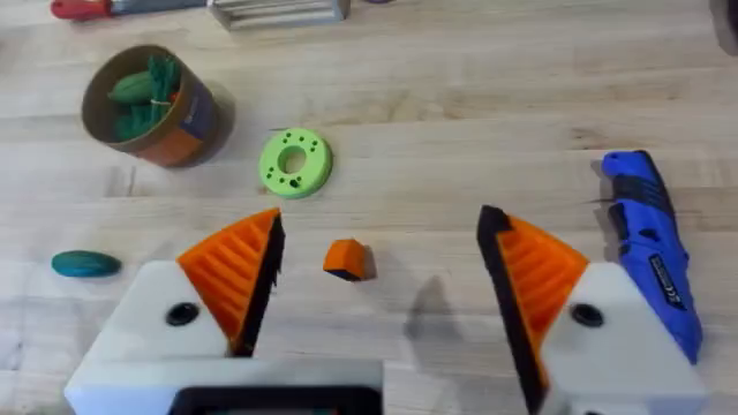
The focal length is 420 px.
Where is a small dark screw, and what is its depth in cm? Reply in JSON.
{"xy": [182, 312], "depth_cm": 14.4}
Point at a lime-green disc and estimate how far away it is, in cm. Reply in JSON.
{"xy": [293, 185], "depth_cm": 50.6}
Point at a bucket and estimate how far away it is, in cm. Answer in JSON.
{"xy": [180, 137], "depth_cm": 50.9}
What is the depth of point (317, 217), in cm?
50.4
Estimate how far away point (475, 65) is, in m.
0.518
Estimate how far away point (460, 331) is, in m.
0.432
